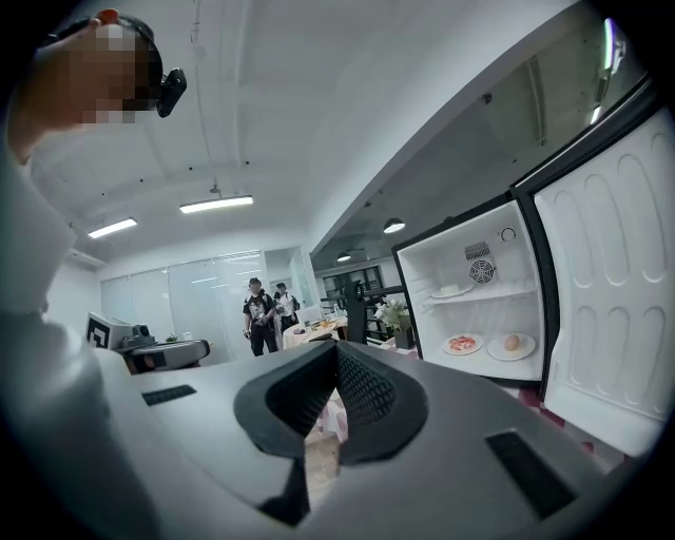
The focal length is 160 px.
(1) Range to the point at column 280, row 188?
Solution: approximately 333 cm
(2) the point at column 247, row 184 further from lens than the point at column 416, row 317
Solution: yep
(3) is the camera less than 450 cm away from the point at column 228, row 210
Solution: yep
